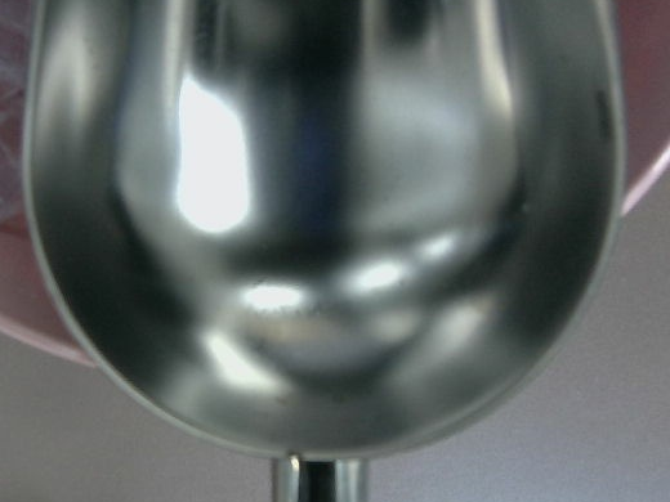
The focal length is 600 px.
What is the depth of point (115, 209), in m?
0.11
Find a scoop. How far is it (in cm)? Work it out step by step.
Location: (325, 188)
Opposite edges: (44, 272), (595, 272)
Apparent size = 595 - 44 = 551 px
True size ≈ 10.0 cm
Depth = focal length × true size / apparent size = 600 × 10.0 / 551 = 10.9 cm
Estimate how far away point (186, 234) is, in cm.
11.5
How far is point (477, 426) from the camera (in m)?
0.26
